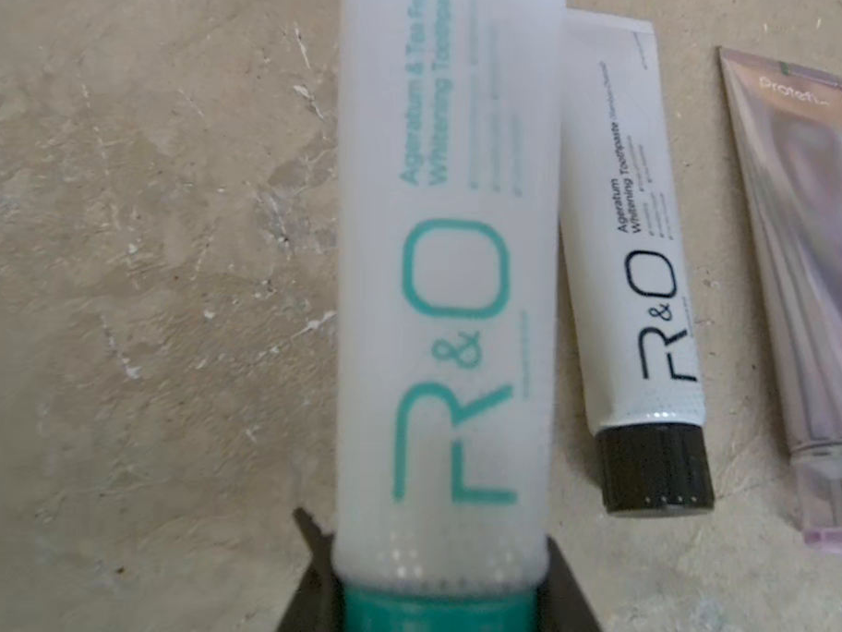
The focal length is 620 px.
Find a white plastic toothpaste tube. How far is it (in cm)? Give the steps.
Pixel: (618, 184)
Edges: (592, 13), (660, 514)
Apparent size = √((660 - 592)² + (514 - 13)²) = 506 px
Physical size ≈ 16.1 cm
Depth = focal length × physical size / apparent size = 620 × 16.1 / 506 = 19.7 cm
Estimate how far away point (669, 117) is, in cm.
22.7
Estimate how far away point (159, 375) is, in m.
0.166
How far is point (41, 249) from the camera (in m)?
0.170
